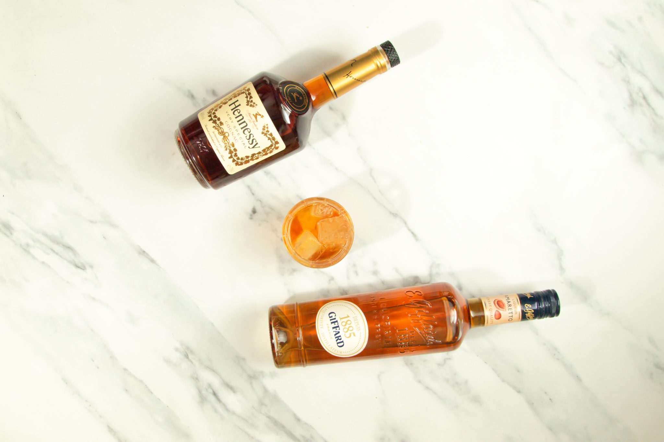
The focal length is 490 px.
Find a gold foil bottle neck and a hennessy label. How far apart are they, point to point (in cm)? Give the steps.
Gold foil bottle neck: at (356, 71), depth ≈ 51.1 cm
Hennessy label: at (240, 129), depth ≈ 52.0 cm
Offset in the image plane ≈ 13.5 cm
Depth offset = 52.0 - 51.1 = 0.9 cm
Distance = √(offset in the image plane² + depth offset²) = √(13.5² + 0.9²) = 13.5 cm
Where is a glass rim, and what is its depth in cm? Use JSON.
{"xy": [333, 257], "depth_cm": 59.9}
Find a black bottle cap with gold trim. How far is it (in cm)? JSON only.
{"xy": [539, 305], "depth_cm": 52.9}
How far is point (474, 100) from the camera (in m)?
0.63
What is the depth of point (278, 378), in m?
0.64
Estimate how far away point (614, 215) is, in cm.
65.3
